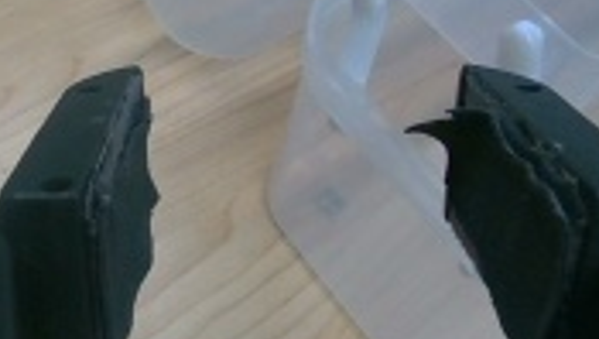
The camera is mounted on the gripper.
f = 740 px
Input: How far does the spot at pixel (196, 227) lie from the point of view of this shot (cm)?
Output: 29.5 centimeters
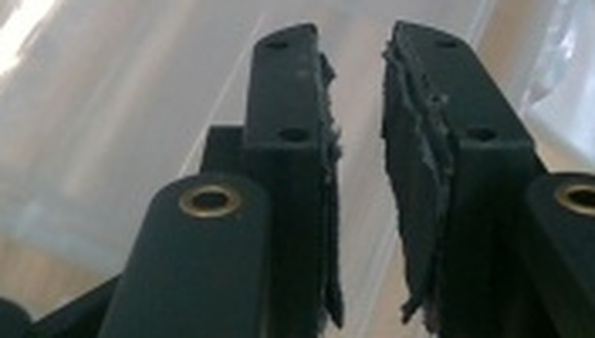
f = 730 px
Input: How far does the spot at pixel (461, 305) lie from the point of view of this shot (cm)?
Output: 8.7 centimeters
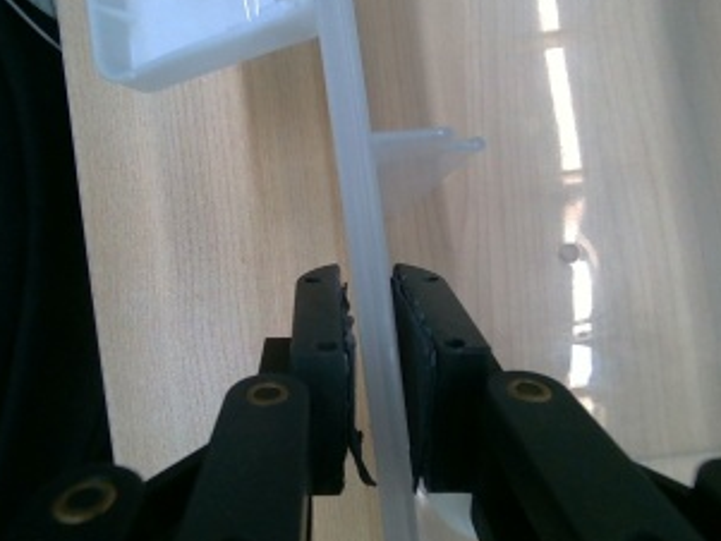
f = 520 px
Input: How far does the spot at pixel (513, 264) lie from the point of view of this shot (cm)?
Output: 17.5 centimeters
